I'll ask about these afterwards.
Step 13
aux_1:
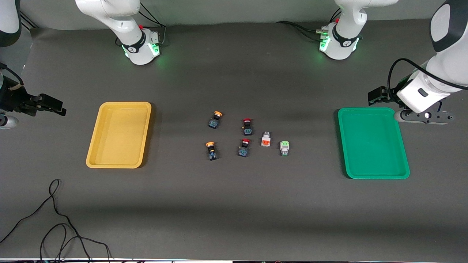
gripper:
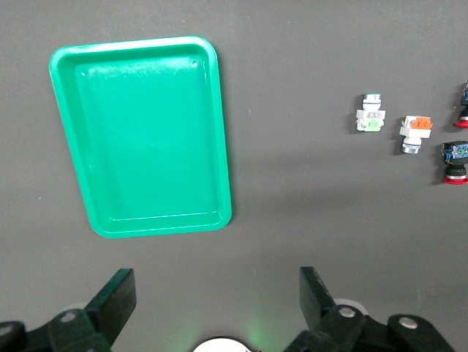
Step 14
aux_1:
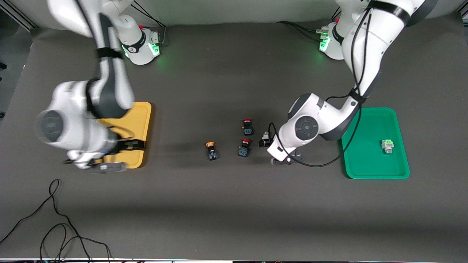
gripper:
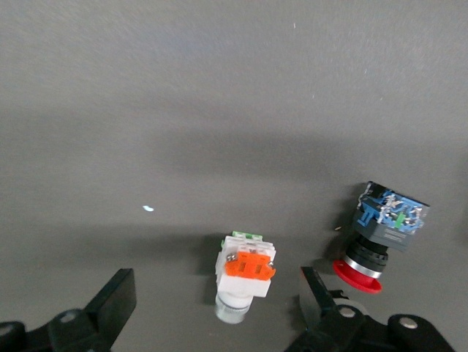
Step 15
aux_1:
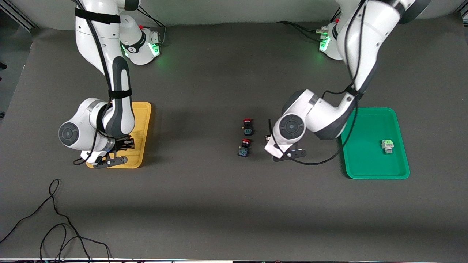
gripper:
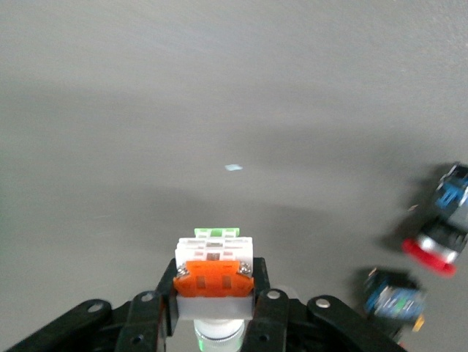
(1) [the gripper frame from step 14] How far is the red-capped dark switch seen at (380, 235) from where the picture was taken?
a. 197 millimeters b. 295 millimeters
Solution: a
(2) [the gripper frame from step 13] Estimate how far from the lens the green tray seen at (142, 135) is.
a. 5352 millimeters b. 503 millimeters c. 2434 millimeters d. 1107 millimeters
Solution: b
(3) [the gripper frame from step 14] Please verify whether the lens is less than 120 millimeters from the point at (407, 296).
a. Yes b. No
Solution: b
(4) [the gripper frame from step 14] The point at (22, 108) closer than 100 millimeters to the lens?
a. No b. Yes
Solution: a
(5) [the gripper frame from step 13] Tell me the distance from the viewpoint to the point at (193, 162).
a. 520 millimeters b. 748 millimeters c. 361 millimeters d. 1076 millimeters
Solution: a
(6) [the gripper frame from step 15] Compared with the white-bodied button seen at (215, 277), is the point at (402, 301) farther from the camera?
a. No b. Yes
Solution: b
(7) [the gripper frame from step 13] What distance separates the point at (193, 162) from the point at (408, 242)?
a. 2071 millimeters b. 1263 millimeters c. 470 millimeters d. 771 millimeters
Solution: c
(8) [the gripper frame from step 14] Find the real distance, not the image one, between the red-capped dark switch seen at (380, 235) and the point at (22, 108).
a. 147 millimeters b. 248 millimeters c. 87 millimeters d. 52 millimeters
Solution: b
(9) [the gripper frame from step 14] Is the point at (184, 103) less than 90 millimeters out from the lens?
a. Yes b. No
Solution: b
